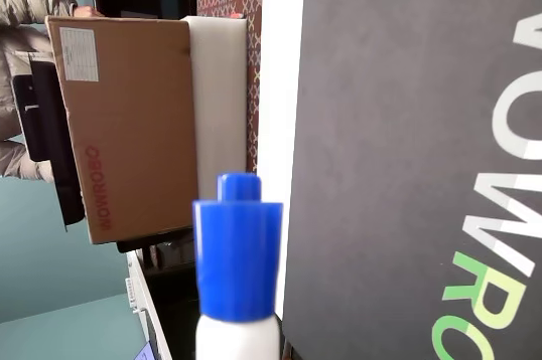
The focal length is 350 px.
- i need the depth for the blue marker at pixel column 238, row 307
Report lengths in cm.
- 8.3 centimeters
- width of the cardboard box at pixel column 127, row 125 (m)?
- 0.200 meters
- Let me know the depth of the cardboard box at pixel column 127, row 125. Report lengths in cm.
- 58.2 centimeters
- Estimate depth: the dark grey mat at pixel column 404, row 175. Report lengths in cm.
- 22.1 centimeters
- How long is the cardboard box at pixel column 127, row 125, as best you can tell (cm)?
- 36.7 centimeters
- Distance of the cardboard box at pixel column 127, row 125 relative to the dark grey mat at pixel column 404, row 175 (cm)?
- 48.8 centimeters
